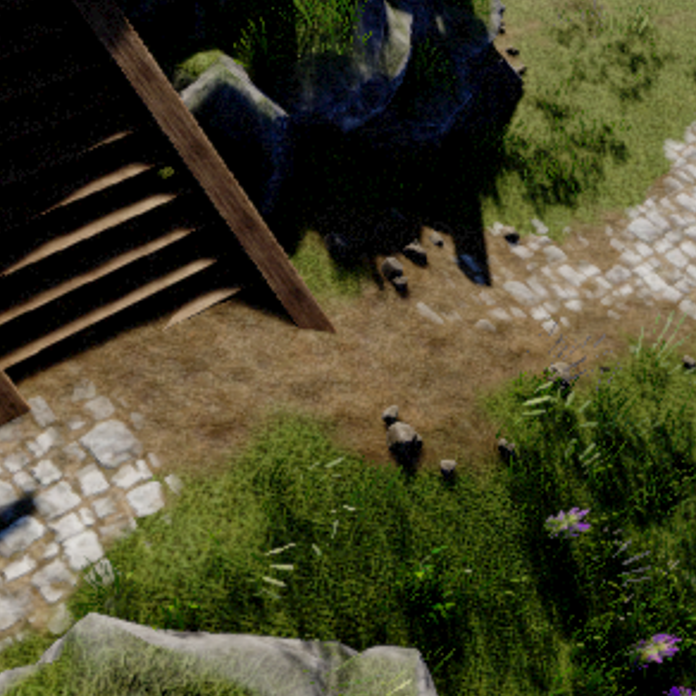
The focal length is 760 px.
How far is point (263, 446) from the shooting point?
25.9ft

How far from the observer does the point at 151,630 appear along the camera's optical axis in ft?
21.0

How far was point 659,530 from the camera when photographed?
338 inches

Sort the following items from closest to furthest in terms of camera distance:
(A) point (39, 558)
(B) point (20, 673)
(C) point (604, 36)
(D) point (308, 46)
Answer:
1. (B) point (20, 673)
2. (A) point (39, 558)
3. (D) point (308, 46)
4. (C) point (604, 36)

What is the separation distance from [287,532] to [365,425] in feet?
4.89

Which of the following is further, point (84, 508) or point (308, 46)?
point (308, 46)

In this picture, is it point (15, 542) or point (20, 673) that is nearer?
point (20, 673)

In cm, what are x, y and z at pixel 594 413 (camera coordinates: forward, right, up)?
(951, 320, -84)

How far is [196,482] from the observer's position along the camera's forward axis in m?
7.61

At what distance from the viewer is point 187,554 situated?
702cm

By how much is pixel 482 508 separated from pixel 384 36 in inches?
244

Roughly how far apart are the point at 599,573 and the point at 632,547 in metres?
0.58

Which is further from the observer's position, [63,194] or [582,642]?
[63,194]

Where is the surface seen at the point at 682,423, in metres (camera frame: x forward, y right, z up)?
(9.62, 4.50, -0.98)

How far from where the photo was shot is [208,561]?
7017mm

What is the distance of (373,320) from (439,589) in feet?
11.0

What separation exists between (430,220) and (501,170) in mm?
2166

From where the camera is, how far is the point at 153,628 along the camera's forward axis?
6.42 meters

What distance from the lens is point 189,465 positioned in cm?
773

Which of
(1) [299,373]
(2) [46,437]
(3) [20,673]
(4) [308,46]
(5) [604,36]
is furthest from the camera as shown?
(5) [604,36]

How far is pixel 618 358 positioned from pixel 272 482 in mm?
5307

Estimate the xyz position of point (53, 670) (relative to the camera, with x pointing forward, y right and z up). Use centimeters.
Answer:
(614, -222, -252)

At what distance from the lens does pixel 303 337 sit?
8.86m
